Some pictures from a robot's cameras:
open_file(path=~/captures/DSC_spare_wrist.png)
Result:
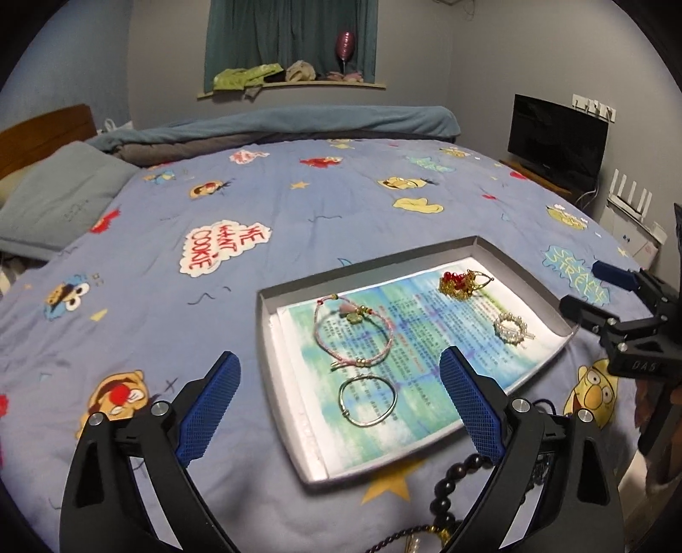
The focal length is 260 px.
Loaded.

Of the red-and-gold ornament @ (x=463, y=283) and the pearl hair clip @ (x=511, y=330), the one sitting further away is the red-and-gold ornament.
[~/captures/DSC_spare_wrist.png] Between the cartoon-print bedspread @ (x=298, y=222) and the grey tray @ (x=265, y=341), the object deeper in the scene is the cartoon-print bedspread.
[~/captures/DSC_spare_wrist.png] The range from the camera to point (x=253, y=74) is one hundred fifty-three centimetres.
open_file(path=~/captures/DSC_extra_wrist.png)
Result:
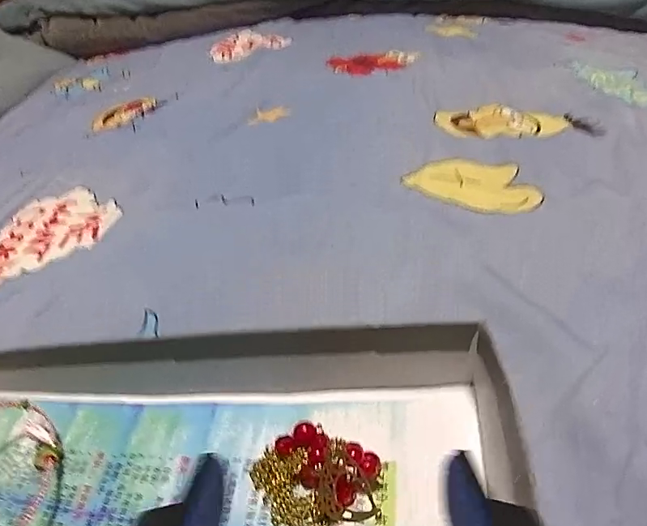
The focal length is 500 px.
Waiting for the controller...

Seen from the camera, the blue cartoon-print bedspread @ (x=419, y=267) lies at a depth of twenty-seven centimetres.
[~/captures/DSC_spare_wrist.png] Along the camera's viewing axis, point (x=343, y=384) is twenty centimetres out.
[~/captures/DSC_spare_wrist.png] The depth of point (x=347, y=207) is forty-seven centimetres.
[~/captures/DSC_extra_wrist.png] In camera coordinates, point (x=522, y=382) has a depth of twenty centimetres.
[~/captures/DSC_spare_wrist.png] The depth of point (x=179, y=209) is forty-nine centimetres.
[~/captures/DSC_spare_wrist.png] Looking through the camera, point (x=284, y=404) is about eighteen centimetres away.
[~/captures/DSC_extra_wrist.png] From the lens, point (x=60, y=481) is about nineteen centimetres away.
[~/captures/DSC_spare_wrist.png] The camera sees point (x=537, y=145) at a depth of one hundred twelve centimetres.
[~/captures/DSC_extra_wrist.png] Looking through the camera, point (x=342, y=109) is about fifty-one centimetres away.
